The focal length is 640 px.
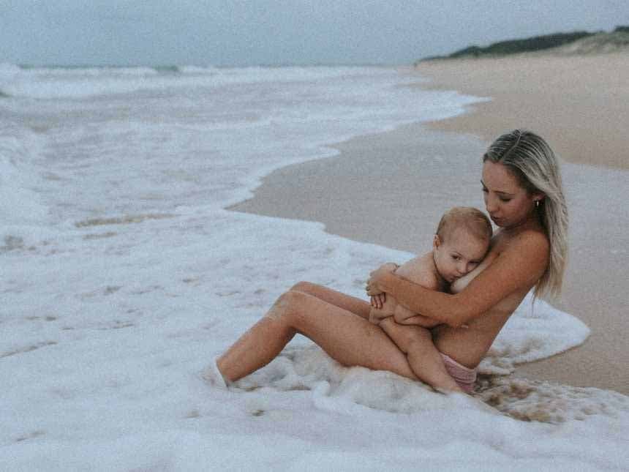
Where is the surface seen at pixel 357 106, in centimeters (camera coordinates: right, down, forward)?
(123, -372, 1836)

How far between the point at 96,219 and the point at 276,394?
165 inches

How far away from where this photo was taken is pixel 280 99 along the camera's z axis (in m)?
22.8

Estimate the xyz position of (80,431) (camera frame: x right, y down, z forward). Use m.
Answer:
(-0.96, 0.80, 2.63)

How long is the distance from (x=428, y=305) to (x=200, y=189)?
5.48 metres

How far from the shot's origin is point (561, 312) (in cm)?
401

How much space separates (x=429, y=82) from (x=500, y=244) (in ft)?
105

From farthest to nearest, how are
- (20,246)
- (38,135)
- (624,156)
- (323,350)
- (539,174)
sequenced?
(38,135) → (624,156) → (20,246) → (323,350) → (539,174)

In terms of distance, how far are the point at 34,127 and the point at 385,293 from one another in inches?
599

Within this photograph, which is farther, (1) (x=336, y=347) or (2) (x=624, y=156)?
(2) (x=624, y=156)

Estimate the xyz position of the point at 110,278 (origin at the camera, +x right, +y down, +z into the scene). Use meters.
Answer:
(-1.54, 0.32, 4.82)

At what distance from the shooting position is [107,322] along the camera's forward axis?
4070mm

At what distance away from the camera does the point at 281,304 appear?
120 inches

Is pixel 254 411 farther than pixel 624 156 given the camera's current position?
No

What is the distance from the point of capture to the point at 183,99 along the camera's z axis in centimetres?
2519

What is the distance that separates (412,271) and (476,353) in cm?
48

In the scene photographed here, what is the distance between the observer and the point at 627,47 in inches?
2179

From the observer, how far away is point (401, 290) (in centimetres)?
286

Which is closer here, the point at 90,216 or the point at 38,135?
the point at 90,216

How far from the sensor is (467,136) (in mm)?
10727

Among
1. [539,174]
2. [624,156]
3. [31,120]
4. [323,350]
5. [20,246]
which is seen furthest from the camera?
[31,120]

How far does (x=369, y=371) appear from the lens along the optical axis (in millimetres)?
3006

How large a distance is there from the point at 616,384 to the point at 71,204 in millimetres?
6058
